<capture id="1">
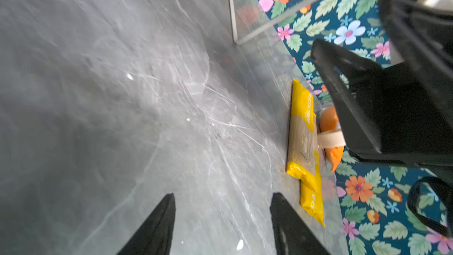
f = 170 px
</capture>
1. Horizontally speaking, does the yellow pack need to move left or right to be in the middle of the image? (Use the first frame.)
Left.
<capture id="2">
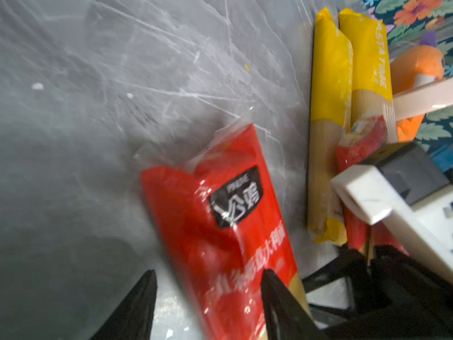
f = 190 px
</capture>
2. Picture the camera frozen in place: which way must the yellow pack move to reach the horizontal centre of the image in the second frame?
Left.
